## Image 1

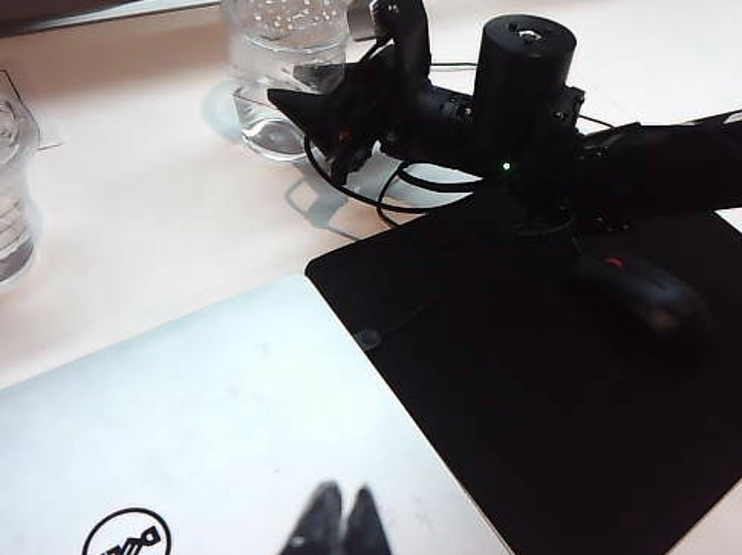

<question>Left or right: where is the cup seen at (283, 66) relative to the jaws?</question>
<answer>Left.</answer>
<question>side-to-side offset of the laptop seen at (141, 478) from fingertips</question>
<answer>13.4 cm to the left.</answer>
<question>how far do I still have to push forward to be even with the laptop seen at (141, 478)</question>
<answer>About 19.0 cm.</answer>
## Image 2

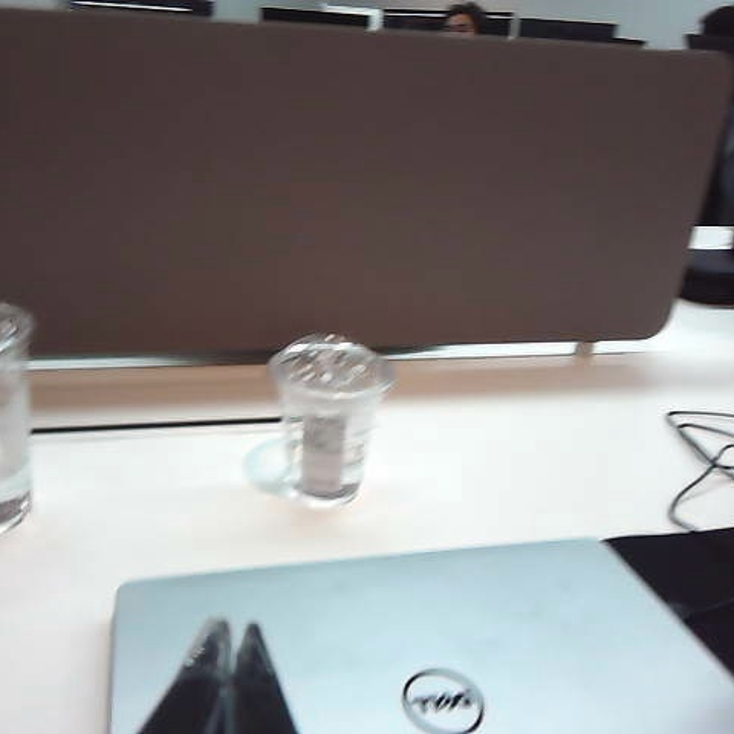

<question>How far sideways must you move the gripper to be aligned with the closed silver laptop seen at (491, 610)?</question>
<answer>11.9 cm to the right.</answer>
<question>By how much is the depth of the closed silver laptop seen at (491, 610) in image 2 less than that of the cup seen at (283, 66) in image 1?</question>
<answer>7.8 cm.</answer>
